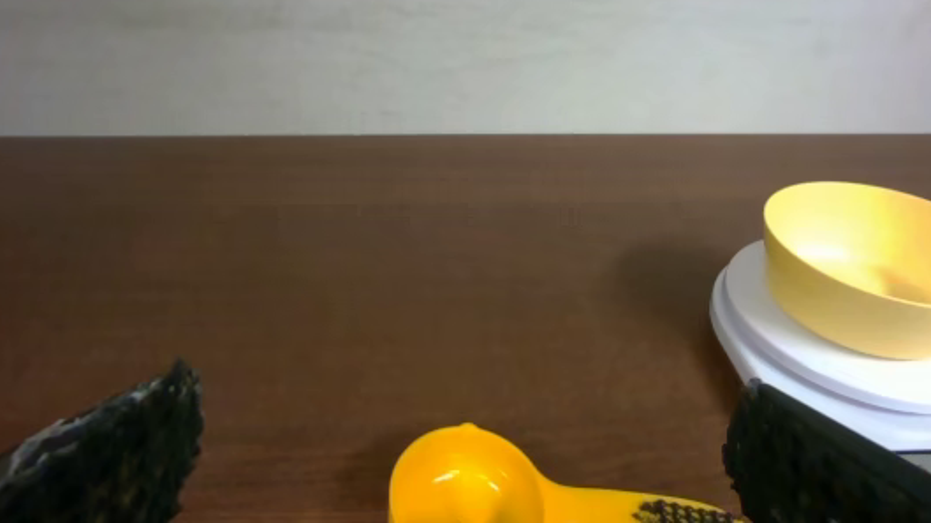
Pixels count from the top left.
Operator: In the approach direction, what's the distance between the fingertips and the yellow scoop @ (467, 479)?
a) 5.9 cm
b) 16.6 cm
c) 9.9 cm
Robot: c)
Operator: In the approach direction, what's the distance between the fingertips and the bowl @ (893, 275)?
a) 47.0 cm
b) 10.0 cm
c) 21.7 cm
d) 4.6 cm
Robot: c)
Operator: The gripper needs to line up with the bowl @ (893, 275); what side-to-side move does that take?
a) right: 25.2 cm
b) left: 25.2 cm
Robot: a)
Operator: wrist cam says up or down from the tool axis for the yellow scoop @ (467, 479)?
a) down
b) up
Robot: a)
